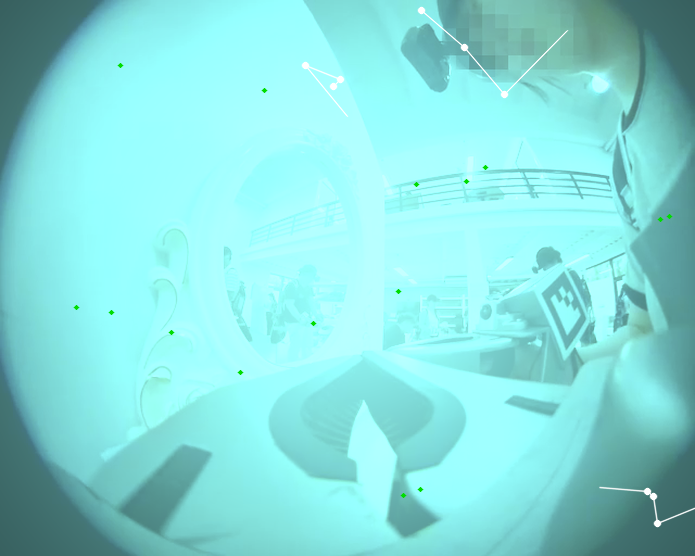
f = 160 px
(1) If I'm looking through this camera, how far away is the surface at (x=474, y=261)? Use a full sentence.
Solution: The distance between the lens and the surface at (x=474, y=261) is 2.15 m.
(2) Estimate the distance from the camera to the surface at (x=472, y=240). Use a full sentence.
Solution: The z-distance from the camera to the surface at (x=472, y=240) is 2.21 m.
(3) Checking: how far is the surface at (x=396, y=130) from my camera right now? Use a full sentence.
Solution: The distance between the lens and the surface at (x=396, y=130) is 2.27 m.
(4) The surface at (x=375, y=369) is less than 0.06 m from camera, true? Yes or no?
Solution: no
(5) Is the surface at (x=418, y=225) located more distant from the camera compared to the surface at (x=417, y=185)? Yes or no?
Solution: no
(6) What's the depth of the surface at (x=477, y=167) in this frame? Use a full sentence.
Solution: The distance between the lens and the surface at (x=477, y=167) is 2.51 m.
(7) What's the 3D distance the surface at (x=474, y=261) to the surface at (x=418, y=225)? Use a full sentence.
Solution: The Euclidean distance from the surface at (x=474, y=261) to the surface at (x=418, y=225) measures 1.06 m.
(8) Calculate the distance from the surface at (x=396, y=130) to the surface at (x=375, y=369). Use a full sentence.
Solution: Measured in 3D, the distance from the surface at (x=396, y=130) to the surface at (x=375, y=369) is 3.52 m.
